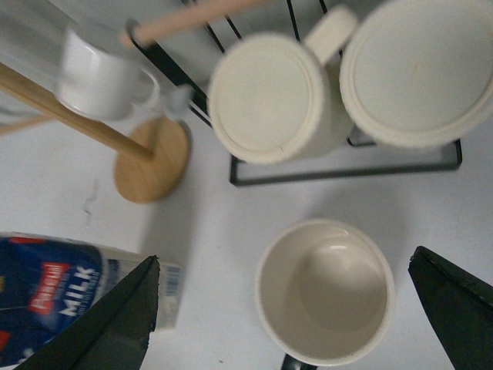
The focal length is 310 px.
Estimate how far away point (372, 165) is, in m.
0.30
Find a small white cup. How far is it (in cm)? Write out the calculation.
Pixel: (100, 72)
Endpoints: (61, 65), (159, 84)
Apparent size = √((159 - 61)² + (84 - 65)²) = 100 px
Physical size ≈ 9.7 cm
Depth = focal length × physical size / apparent size = 310 × 9.7 / 100 = 30.1 cm
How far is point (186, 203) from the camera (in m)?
0.39
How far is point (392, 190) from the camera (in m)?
0.29
